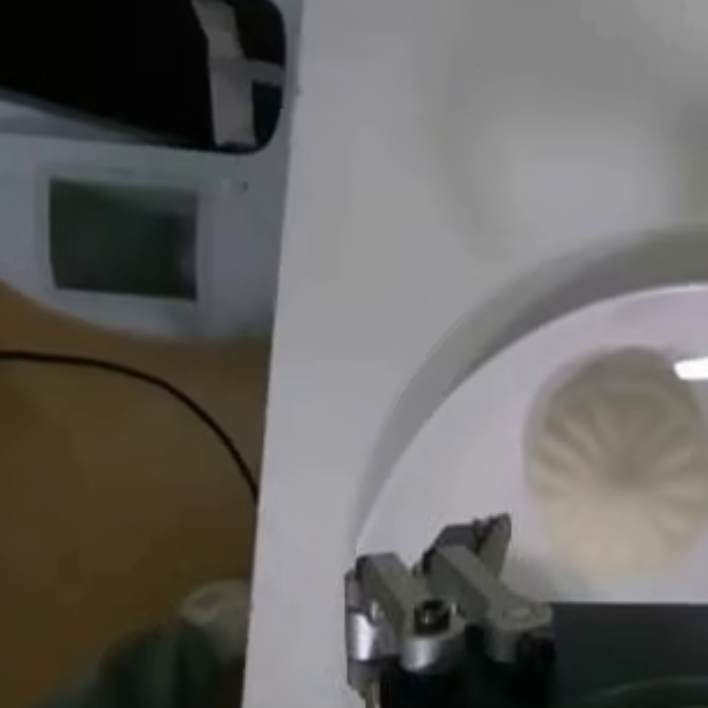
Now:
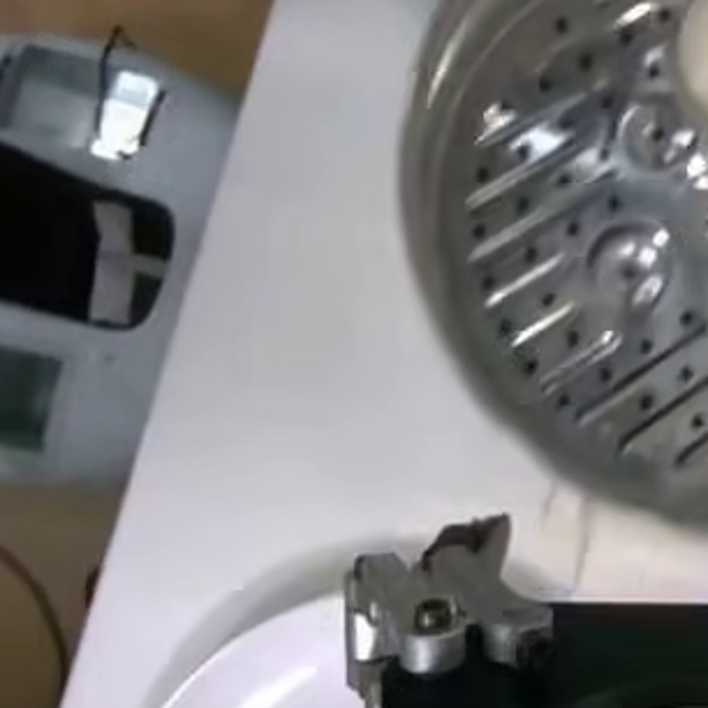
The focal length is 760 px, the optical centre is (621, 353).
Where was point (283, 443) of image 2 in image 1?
[482, 118]
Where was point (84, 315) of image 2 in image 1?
[209, 139]
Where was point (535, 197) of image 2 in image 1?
out of view
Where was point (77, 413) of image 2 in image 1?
[223, 253]
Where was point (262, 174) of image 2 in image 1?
out of view
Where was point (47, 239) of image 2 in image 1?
[150, 46]
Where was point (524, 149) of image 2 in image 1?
out of view
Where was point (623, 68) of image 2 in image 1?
out of view
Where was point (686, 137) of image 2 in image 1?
out of view
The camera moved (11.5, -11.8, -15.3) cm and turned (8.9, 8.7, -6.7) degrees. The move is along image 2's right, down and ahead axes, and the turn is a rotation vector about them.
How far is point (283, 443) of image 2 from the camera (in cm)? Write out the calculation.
Match in image 1: (482, 118)
Lens distortion: small
Corrected for the turn = (482, 118) rotated by (-8.9, -8.7, 6.7) degrees = (388, 215)
Parallax in y = 215 - 443 = -228 px
Pixels from centre = 215 - 353 = -138 px
Depth = (focal length * move down - pixels from centre * move ahead) / parallax = (760 * (-11.8) - (-138) * (-15.3)) / (-228) = (-8968 - 2111.4) / (-228) = -11079.4 / (-228) = 48.6 cm
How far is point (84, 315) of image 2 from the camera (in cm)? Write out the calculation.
Match in image 1: (209, 139)
Lens distortion: small
Corrected for the turn = (209, 139) rotated by (-8.9, -8.7, 6.7) degrees = (89, 192)
Parallax in y = 192 - 315 = -123 px
Pixels from centre = 192 - 353 = -161 px
Depth = (focal length * move down - pixels from centre * move ahead) / parallax = (760 * (-11.8) - (-161) * (-15.3)) / (-123) = (-8968 - 2463.3) / (-123) = -11431.3 / (-123) = 92.9 cm
